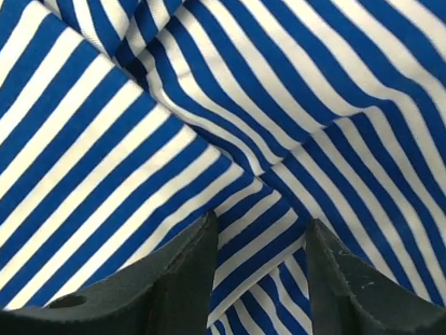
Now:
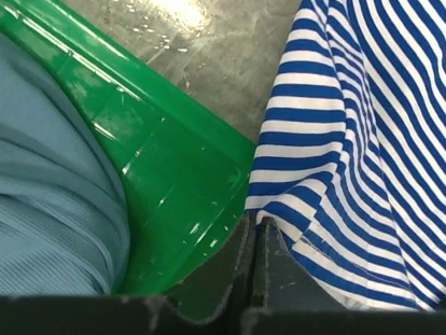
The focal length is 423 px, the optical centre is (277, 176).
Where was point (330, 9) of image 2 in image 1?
out of view
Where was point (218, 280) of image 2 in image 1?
on the gripper
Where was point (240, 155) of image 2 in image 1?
out of view
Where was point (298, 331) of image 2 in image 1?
on the gripper
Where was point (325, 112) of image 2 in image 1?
out of view
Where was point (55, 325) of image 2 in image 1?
on the gripper
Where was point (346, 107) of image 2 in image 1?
out of view
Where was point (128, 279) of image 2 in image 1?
out of view
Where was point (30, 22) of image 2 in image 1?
out of view
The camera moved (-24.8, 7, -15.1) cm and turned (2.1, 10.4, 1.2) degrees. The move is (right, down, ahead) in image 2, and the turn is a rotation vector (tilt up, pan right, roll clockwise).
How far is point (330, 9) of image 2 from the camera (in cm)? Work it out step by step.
Match in image 1: out of view, so can't triangulate
Depth by eye ~ 23.6 cm
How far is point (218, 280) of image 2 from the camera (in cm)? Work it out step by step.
Match in image 1: it moves with the camera, so can't triangulate
Depth by eye ~ 8.8 cm
